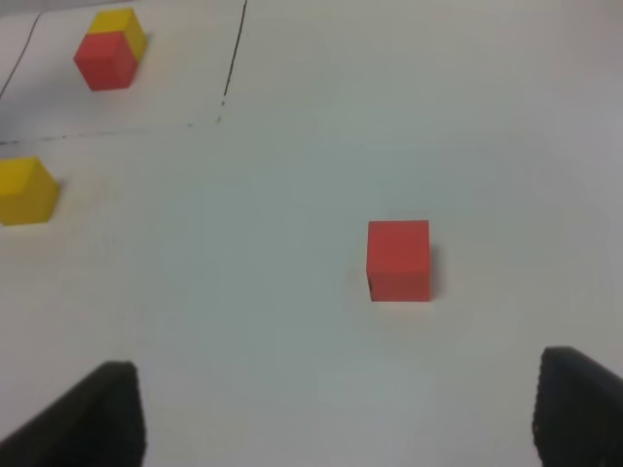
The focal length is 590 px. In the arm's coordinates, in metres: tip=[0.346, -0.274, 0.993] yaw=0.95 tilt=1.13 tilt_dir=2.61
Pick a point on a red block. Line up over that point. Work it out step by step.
Red block: pixel (399, 259)
Spot straight below the gripper: below the image
Gap right in the image ~ 0.025 m
Gap up in the image ~ 0.179 m
Image right, in the arm's axes = (cos(yaw), sin(yaw)) = (cos(0.95), sin(0.95)) = (0.582, 0.813)
Image up, in the arm's axes = (-sin(yaw), cos(yaw)) = (-0.813, 0.582)
Move = gap right * image right + gap up * image up = 0.025 * (0.582, 0.813) + 0.179 * (-0.813, 0.582) = (-0.131, 0.125) m
Goal = tip + move = (0.346, -0.274) + (-0.131, 0.125) = (0.215, -0.149) m
Length of the move = sqrt((-0.131)**2 + 0.125**2) = 0.181 m
Lined up before the move (within 0.02 m)? 0.181 >= 0.02, so no
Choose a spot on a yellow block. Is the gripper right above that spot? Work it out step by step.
Yellow block: pixel (24, 190)
Spot straight below the gripper: below the image
Gap right in the image ~ -0.259 m
Gap up in the image ~ 0.286 m
Image right, in the arm's axes = (cos(yaw), sin(yaw)) = (cos(0.95), sin(0.95)) = (0.582, 0.813)
Image up, in the arm's axes = (-sin(yaw), cos(yaw)) = (-0.813, 0.582)
Move = gap right * image right + gap up * image up = -0.259 * (0.582, 0.813) + 0.286 * (-0.813, 0.582) = (-0.383, -0.044) m
Goal = tip + move = (0.346, -0.274) + (-0.383, -0.044) = (-0.037, -0.318) m
Length of the move = sqrt((-0.383)**2 + (-0.044)**2) = 0.386 m
Lined up (within 0.02 m)? 0.386 >= 0.02, so no
